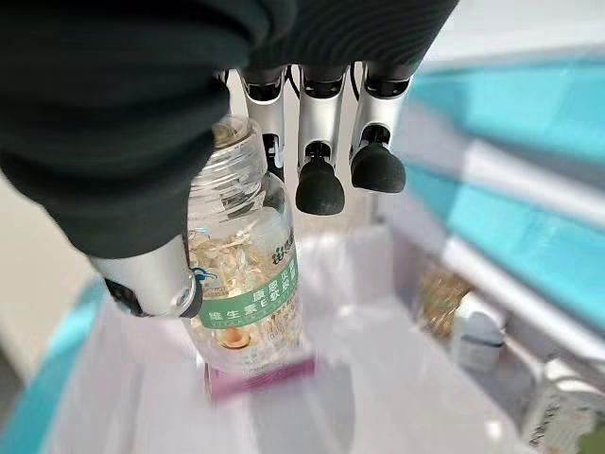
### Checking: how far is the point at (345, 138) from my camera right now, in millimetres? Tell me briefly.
Its depth is about 587 millimetres.

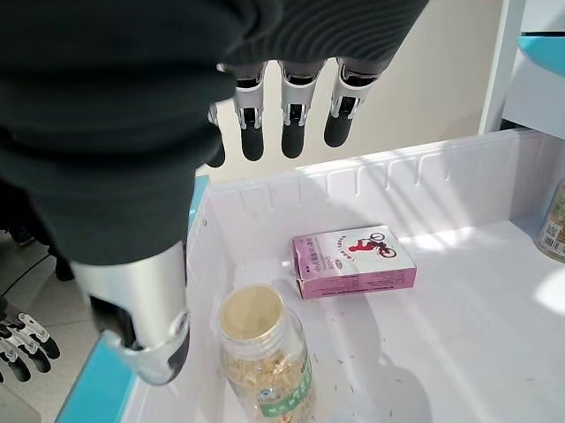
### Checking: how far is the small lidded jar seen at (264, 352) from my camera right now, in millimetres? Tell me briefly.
Its depth is about 147 millimetres.

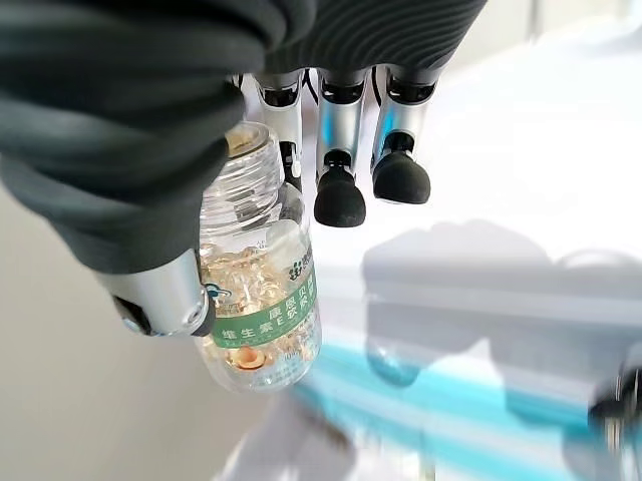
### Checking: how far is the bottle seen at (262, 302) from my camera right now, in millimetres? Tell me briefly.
Its depth is about 108 millimetres.

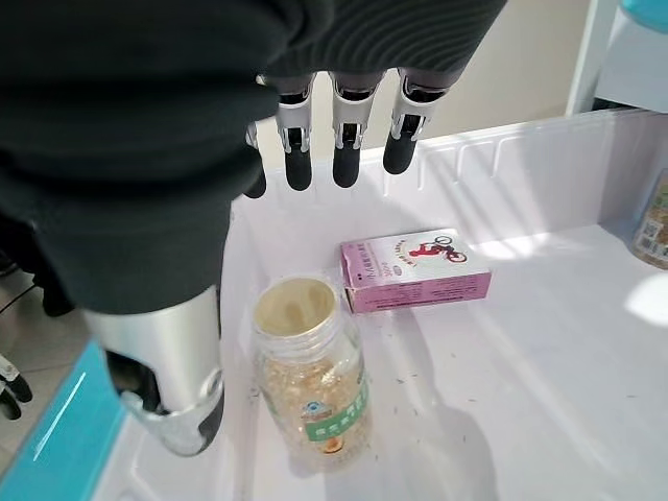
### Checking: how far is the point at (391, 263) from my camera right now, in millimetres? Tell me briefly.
Its depth is about 268 millimetres.

